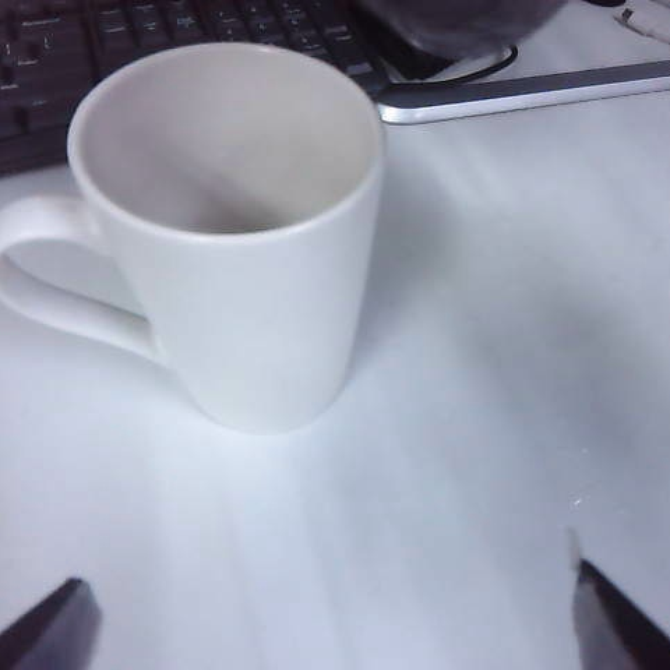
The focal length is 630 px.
**In the photo, does the white cup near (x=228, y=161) appear to the left of the hand? Answer in JSON.**
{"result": true}

**Compared with the jaws, is the dark keyboard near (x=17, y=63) on the left or the right? Answer in JSON.**
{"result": "left"}

**What's the along-axis gap between the gripper tips and the dark keyboard in centimeters? Answer in JSON.**
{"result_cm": 29.6}

